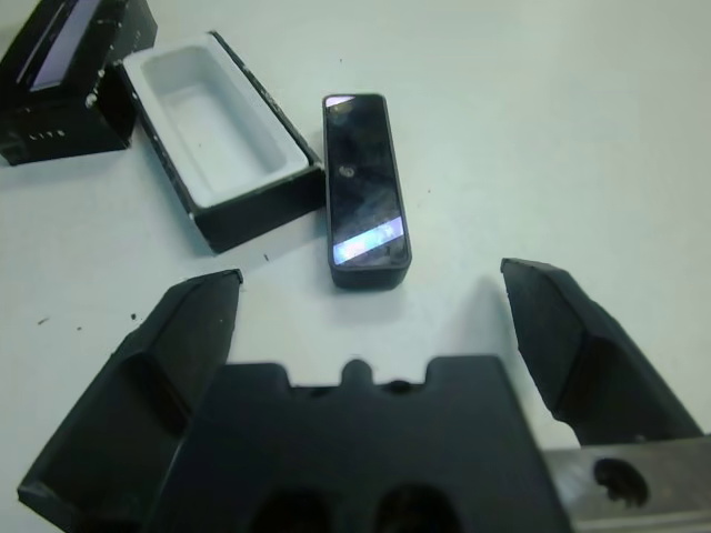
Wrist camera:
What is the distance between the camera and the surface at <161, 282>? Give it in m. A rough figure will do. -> 0.12 meters
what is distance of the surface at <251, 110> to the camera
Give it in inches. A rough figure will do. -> 5 inches
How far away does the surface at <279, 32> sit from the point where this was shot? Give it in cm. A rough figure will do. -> 20 centimeters
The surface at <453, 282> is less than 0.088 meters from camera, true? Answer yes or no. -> no
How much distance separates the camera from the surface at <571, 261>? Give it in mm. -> 130 millimeters
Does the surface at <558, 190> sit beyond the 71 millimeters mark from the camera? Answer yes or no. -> yes
